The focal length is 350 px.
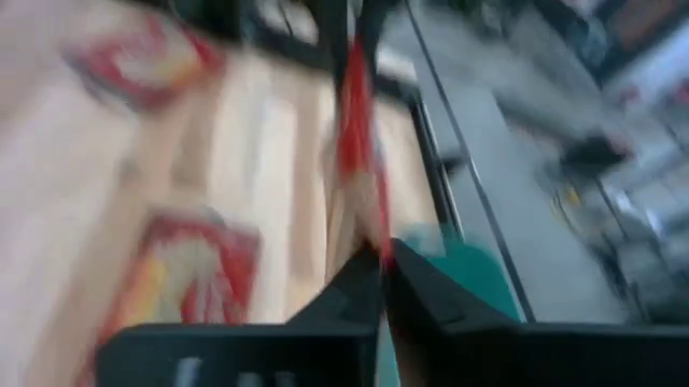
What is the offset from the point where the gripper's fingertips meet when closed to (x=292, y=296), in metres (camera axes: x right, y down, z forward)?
(-0.067, 0.080, 0.235)

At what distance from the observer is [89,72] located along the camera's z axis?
0.37 m

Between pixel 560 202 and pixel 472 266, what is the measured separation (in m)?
2.81

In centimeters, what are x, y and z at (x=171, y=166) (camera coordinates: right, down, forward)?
(-18.6, -3.2, 36.6)

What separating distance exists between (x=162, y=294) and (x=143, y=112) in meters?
0.22

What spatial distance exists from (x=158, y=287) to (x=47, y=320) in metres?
0.07

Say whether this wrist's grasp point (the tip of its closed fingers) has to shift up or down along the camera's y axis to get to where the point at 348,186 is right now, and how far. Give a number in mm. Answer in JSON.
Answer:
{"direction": "up", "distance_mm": 22}

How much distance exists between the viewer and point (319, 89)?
1.868 ft

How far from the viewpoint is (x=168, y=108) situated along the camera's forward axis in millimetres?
407

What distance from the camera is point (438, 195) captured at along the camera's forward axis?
21.10 inches

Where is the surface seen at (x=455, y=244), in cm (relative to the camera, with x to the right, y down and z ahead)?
(12.0, 5.5, 39.3)

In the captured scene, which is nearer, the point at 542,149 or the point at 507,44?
the point at 542,149

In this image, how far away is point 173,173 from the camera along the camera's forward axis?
14.26 inches

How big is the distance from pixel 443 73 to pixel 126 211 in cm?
328.1

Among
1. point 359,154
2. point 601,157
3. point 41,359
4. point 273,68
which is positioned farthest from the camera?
point 601,157

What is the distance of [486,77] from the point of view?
3.63 m

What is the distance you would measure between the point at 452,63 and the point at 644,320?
259.5cm

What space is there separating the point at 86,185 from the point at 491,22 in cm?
516.0

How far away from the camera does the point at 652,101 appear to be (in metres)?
4.24

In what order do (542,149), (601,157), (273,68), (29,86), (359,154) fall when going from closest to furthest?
(359,154), (29,86), (273,68), (601,157), (542,149)

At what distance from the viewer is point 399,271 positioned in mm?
82

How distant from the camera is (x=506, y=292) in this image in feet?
1.23

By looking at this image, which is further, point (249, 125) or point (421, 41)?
point (421, 41)

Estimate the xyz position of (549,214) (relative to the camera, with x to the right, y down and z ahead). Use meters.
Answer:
(1.482, 0.136, 2.576)

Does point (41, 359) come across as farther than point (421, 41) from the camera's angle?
No

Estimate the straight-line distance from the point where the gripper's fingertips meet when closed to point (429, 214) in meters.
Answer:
0.42

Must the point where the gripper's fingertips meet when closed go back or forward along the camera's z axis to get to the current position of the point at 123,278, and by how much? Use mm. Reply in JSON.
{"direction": "forward", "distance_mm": 174}
